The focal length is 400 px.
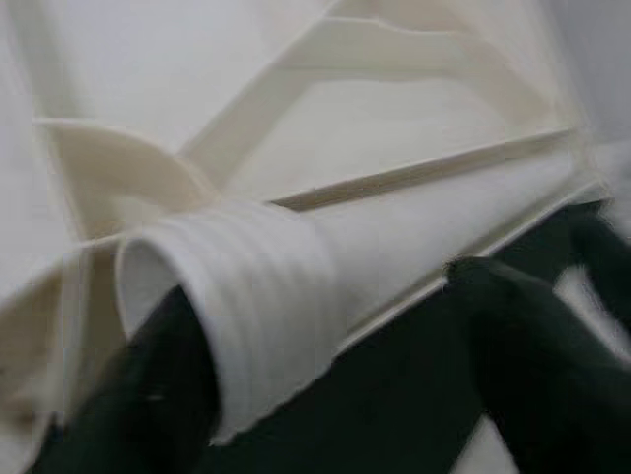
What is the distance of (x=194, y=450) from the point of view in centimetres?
6.5

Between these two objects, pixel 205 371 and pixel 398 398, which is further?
pixel 398 398

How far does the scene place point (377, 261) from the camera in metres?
0.114

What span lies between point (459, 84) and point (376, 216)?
184 millimetres

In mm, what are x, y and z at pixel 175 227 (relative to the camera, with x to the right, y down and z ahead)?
(-26, -2, 73)

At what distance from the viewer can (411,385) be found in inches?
7.89

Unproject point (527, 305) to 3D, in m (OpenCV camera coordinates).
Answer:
(0.037, 0.012, 0.070)

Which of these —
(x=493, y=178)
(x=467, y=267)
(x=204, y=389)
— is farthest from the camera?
(x=493, y=178)

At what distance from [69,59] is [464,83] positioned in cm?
23.7

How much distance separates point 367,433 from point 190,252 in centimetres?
14.5

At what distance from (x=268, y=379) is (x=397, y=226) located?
73mm

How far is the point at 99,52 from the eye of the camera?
0.116 m

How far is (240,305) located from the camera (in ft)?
0.220

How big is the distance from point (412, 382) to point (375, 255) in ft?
0.376

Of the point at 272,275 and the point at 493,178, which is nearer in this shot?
the point at 272,275

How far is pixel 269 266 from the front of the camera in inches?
2.89

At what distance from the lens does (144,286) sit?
0.079 metres

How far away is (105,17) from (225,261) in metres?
0.101

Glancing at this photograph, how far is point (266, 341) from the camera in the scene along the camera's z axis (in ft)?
0.228

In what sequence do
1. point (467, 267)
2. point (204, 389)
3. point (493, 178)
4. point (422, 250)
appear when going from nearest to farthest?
1. point (204, 389)
2. point (467, 267)
3. point (422, 250)
4. point (493, 178)

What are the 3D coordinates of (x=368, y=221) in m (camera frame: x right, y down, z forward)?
(0.016, -0.005, 0.124)

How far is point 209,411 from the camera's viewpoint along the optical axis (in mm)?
66
